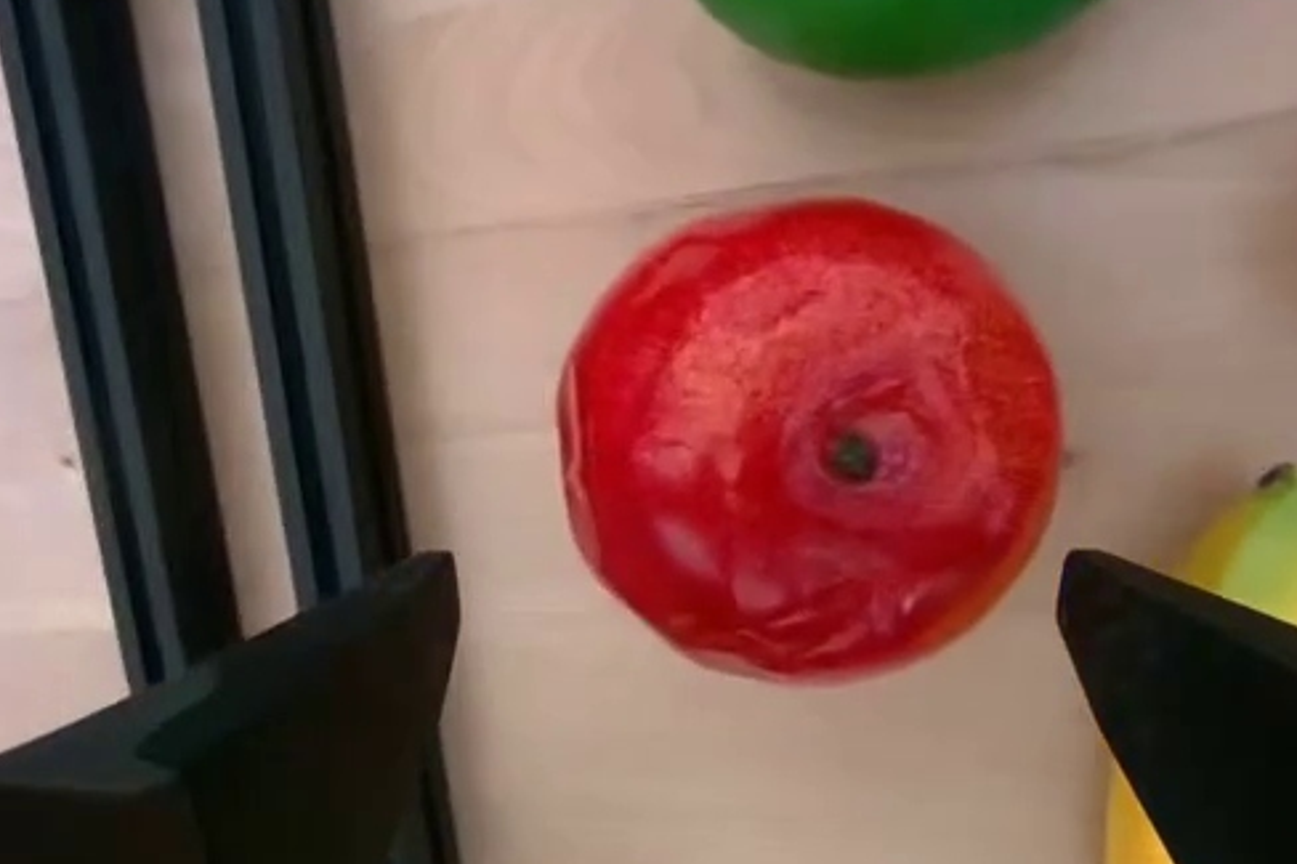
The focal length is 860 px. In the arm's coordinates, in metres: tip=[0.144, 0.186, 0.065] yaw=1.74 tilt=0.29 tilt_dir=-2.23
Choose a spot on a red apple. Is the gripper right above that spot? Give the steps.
Red apple: pixel (809, 400)
Where the gripper would land: (758, 591)
Error right in the image ~ 0.006 m
Error up in the image ~ 0.025 m
Image right, in the arm's axes = (cos(yaw), sin(yaw)) = (cos(1.74), sin(1.74)) = (-0.168, 0.986)
Image up, in the arm's axes = (-sin(yaw), cos(yaw)) = (-0.986, -0.168)
Move = error right * image right + error up * image up = 0.006 * (-0.168, 0.986) + 0.025 * (-0.986, -0.168) = (-0.026, 0.002) m
New position = tip + move = (0.144, 0.186) + (-0.026, 0.002) = (0.118, 0.188) m
Distance to move = sqrt((-0.026)**2 + 0.002**2) = 0.026 m
Lined up (within 0.02 m)? 0.026 >= 0.02, so no
